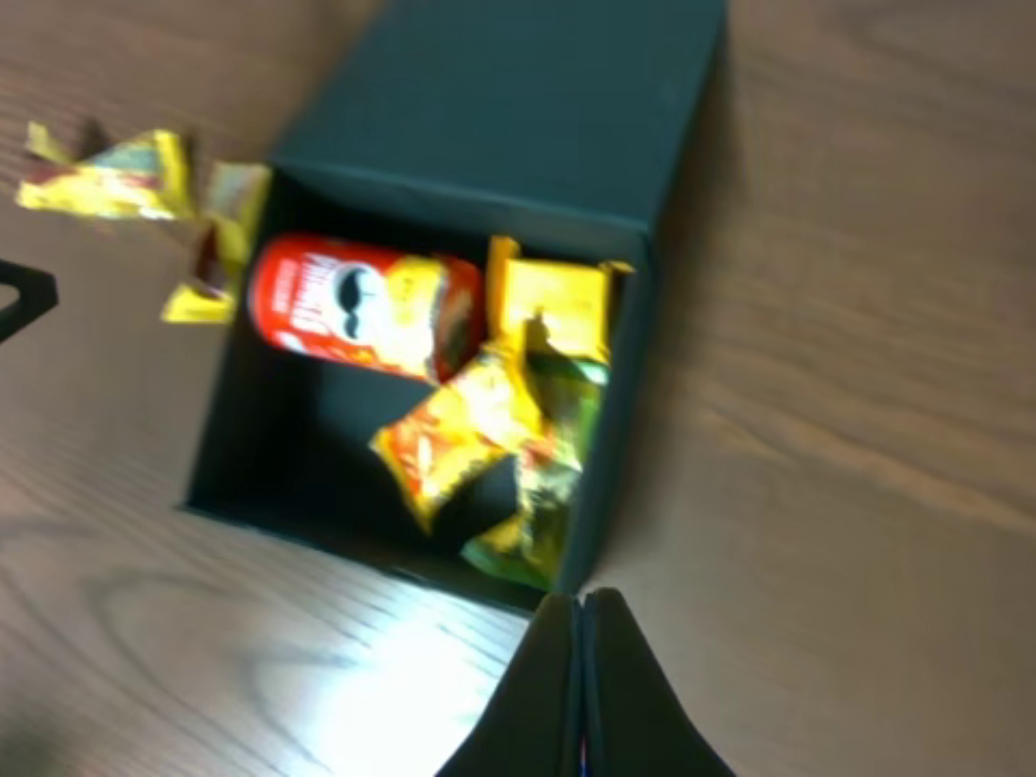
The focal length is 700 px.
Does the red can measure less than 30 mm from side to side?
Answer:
No.
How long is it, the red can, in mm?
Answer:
120 mm.
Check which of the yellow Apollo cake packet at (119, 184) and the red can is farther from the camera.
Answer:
The yellow Apollo cake packet.
